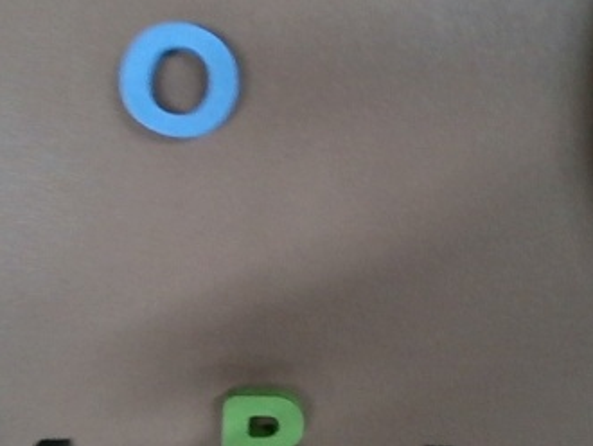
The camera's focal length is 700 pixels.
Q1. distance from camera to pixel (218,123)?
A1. 0.205 meters.

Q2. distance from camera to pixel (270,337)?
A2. 0.221 meters.

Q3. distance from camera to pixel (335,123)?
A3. 0.215 meters.

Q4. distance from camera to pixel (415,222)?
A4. 0.222 meters.

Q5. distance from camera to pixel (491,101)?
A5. 0.219 meters.

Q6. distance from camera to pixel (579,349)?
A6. 0.235 meters.

